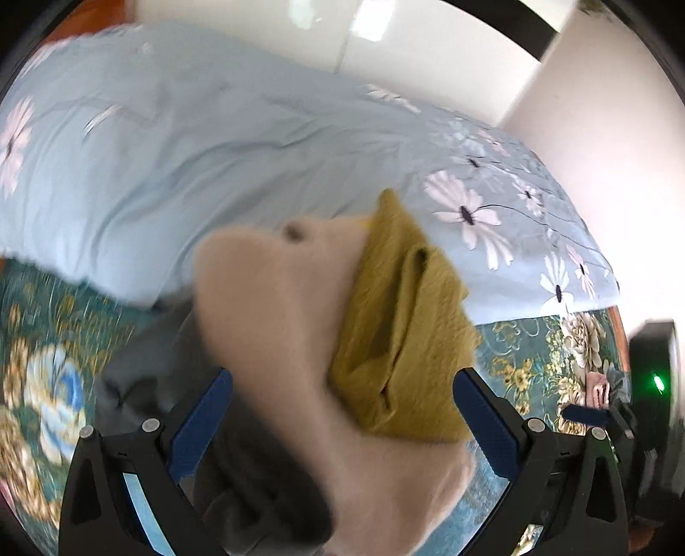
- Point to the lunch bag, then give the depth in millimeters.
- I can't find the lunch bag in this picture.
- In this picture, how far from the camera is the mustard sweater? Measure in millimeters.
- 254 mm
